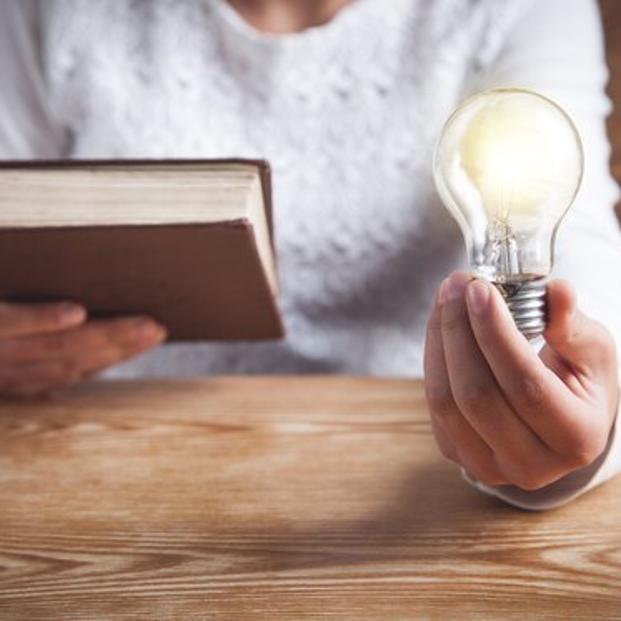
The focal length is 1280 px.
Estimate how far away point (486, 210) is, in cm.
53.2
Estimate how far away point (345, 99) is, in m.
0.86
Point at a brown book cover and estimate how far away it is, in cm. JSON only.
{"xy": [132, 262], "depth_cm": 62.6}
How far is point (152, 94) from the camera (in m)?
0.86
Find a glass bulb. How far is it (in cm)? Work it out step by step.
Pixel: (510, 188)
Edge pixels: (500, 89), (530, 338)
Size in the image = sqrt((530 - 500)^2 + (338 - 89)^2) = 251 px
Actual size ≈ 10.2 cm
Distance from the camera = focal length * actual size / size in the image = 1280 * 10.2 / 251 = 52.0 cm
